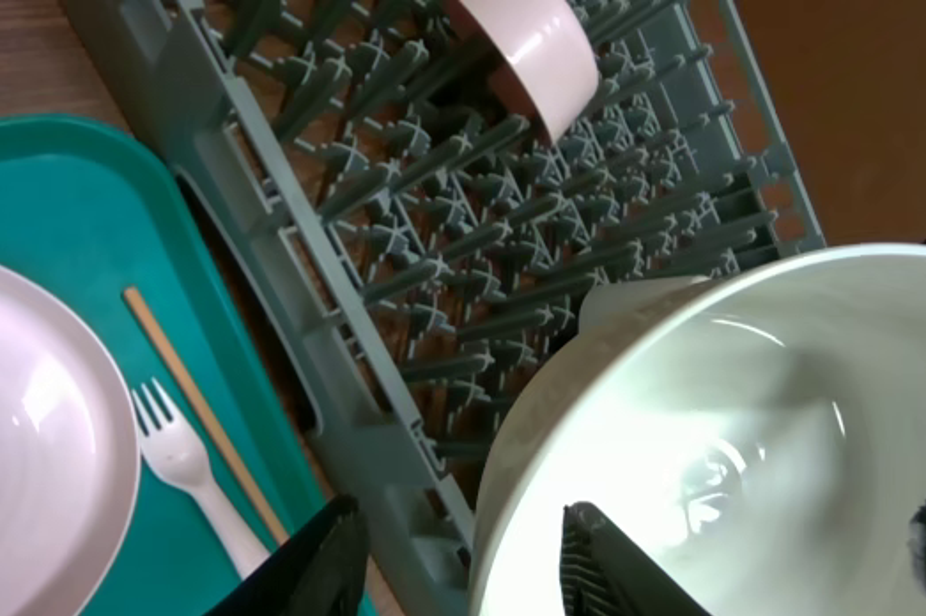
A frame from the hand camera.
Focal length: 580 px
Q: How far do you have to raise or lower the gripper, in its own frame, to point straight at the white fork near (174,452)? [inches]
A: Down 4.2 in
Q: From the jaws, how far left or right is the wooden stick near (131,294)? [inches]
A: Left 6.3 in
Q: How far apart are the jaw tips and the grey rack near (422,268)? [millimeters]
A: 203 mm
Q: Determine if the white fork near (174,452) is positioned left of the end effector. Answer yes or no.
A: Yes
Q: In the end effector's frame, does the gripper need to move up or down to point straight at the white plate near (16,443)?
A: Down
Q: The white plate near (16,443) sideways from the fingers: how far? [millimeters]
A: Left 190 mm
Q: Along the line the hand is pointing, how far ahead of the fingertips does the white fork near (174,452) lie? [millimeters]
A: 148 mm
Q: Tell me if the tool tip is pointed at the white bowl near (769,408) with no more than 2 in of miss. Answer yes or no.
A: No
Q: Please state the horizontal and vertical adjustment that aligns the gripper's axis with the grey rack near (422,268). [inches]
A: Left 0.8 in, then down 1.2 in
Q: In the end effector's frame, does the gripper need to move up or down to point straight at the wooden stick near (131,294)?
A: Down
